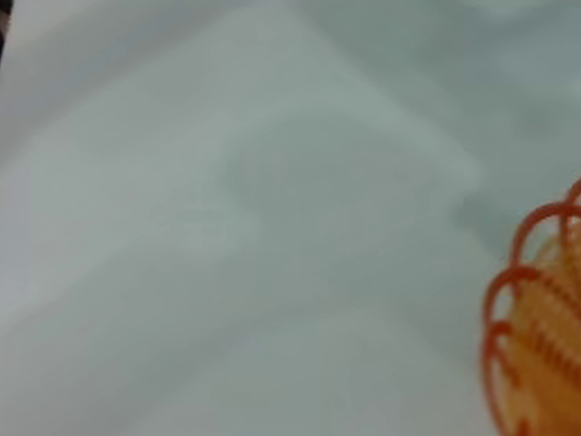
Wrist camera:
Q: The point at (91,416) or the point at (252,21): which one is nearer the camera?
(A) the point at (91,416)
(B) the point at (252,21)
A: (A) the point at (91,416)
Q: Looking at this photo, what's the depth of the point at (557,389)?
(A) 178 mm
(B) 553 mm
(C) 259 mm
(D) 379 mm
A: (D) 379 mm
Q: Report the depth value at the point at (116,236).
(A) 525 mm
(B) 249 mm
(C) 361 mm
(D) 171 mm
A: (A) 525 mm
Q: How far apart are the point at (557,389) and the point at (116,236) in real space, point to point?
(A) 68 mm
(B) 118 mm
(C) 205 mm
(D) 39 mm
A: (C) 205 mm
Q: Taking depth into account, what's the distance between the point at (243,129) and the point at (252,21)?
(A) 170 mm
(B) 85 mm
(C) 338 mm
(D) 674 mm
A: (B) 85 mm
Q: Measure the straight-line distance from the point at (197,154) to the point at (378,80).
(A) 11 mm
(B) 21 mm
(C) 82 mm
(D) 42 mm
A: (C) 82 mm
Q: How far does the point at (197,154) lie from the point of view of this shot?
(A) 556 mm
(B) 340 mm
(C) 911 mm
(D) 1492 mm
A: (A) 556 mm
